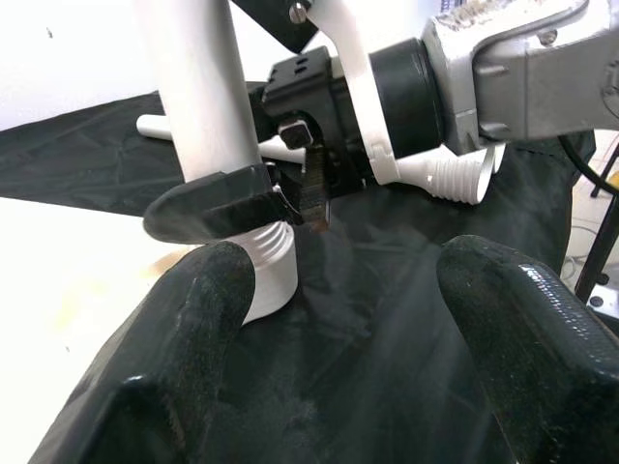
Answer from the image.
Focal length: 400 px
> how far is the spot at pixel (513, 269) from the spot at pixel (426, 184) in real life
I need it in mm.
231 millimetres
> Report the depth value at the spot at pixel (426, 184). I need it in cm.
29.5 centimetres
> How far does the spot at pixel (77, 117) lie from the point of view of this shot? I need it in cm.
50.2 centimetres
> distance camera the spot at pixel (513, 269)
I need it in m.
0.073 metres
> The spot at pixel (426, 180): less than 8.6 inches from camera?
nope
